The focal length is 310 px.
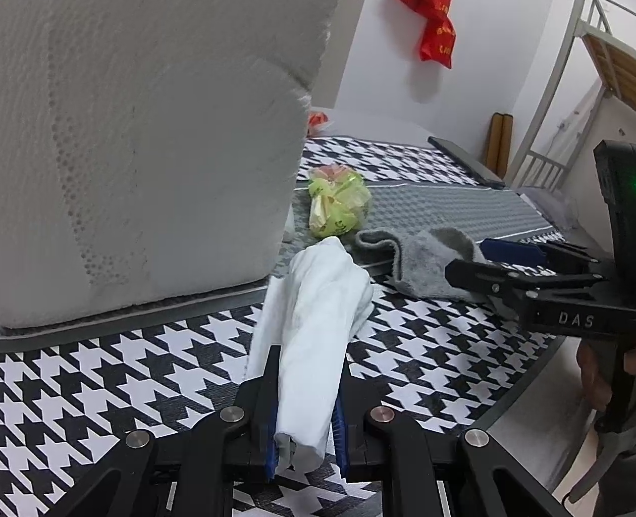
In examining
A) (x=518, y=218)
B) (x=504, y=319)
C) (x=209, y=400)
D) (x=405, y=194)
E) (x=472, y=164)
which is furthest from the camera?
(x=472, y=164)

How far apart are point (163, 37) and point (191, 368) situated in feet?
0.448

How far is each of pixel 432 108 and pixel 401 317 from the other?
5.874ft

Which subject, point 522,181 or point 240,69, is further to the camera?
point 522,181

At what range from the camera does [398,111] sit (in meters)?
1.510

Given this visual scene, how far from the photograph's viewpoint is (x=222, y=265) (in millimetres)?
155

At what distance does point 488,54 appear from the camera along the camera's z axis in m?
1.445

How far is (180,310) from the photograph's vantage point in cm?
15.3

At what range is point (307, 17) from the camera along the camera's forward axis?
0.293ft

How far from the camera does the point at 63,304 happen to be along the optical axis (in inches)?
4.46

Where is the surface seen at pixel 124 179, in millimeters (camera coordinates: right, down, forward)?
(-72, -30, 97)

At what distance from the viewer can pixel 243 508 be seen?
89 millimetres

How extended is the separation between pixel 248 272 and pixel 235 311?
23mm

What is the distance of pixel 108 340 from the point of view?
127 millimetres

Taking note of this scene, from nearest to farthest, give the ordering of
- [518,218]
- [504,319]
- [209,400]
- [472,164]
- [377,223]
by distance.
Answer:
[209,400]
[504,319]
[377,223]
[518,218]
[472,164]

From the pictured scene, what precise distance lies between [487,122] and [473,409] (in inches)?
93.00

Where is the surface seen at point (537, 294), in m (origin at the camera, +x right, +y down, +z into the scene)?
(0.116, 0.017, 0.133)

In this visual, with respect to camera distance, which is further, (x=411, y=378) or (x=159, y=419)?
(x=411, y=378)

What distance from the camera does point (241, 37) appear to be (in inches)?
3.33

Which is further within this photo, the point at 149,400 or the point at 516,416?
the point at 516,416

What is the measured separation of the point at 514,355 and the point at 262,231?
192mm

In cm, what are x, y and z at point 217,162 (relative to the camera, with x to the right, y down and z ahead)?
(-4.0, -3.9, 11.5)

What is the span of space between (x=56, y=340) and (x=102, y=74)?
0.130m
